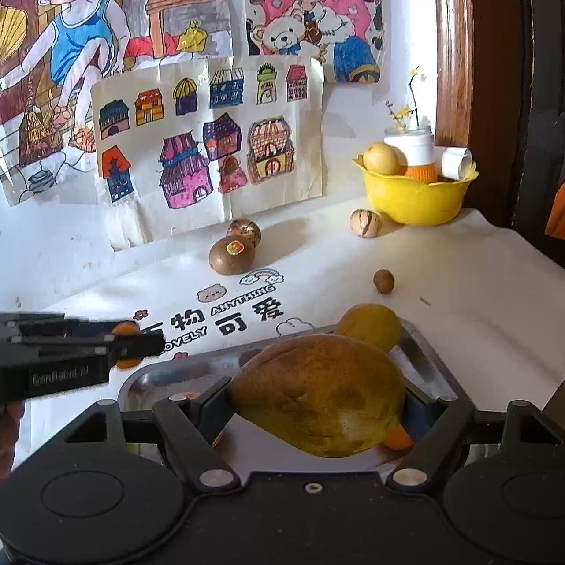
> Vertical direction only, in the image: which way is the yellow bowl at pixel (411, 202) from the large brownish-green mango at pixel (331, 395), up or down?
up
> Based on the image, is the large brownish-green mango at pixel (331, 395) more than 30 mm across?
Yes.
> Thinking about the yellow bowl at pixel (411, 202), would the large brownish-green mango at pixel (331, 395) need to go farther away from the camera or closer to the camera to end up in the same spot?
farther
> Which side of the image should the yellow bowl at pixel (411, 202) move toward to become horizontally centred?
left
